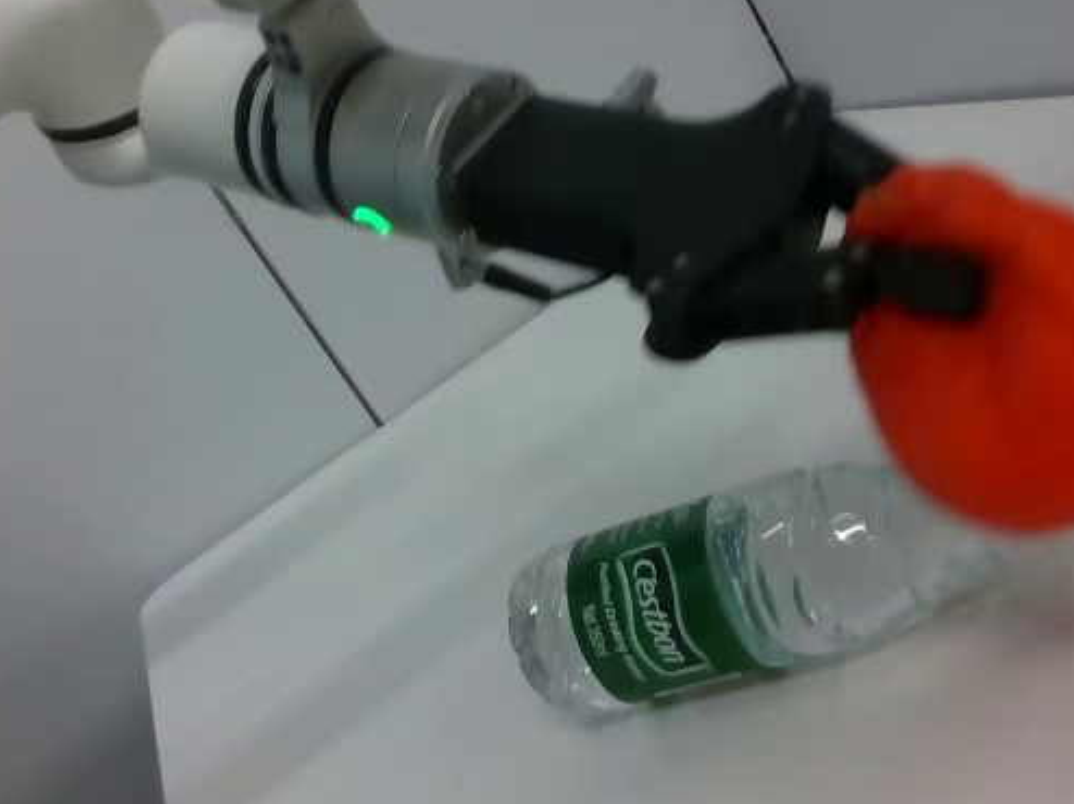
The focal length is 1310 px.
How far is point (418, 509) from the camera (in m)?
0.74
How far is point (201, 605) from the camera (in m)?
0.80
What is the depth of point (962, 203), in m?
0.33
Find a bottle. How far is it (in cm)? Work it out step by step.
Location: (805, 568)
Edges: (730, 492), (779, 670)
Apparent size = sqrt((779 - 730)**2 + (670 - 492)**2) = 185 px
Physical size ~ 5.7 cm
Distance from the camera = focal length * physical size / apparent size = 1310 * 5.7 / 185 = 40.4 cm
